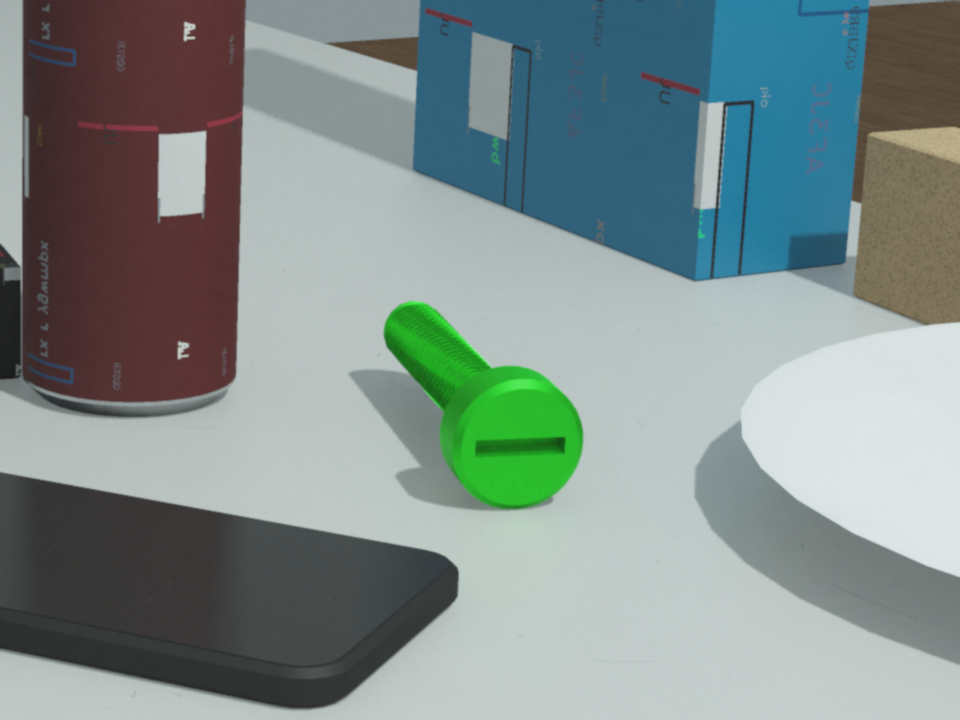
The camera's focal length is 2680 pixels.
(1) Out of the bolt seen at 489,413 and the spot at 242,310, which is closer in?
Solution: the bolt seen at 489,413
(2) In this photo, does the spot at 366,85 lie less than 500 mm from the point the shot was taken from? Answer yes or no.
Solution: no
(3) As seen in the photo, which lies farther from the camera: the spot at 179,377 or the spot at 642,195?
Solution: the spot at 642,195
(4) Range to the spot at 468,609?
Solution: 538 mm
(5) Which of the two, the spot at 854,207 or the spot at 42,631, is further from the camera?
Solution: the spot at 854,207
